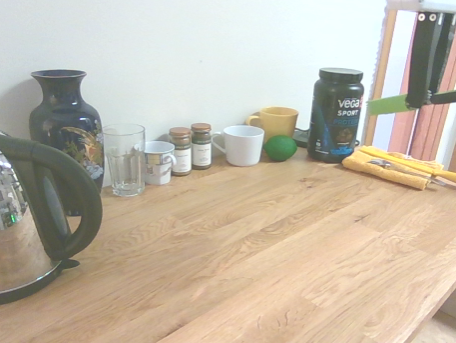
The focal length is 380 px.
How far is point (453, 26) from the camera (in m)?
0.440
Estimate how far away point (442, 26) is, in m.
0.419
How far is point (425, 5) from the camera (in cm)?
36.1
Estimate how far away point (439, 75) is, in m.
0.459
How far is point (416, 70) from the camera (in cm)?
44.8
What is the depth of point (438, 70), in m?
0.459
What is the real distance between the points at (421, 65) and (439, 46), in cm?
2.6
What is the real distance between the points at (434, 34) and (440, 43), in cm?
1.8
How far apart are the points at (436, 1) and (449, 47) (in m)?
0.098
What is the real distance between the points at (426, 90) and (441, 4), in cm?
9.7
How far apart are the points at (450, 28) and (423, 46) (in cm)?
4.1
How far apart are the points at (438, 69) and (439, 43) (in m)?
0.038
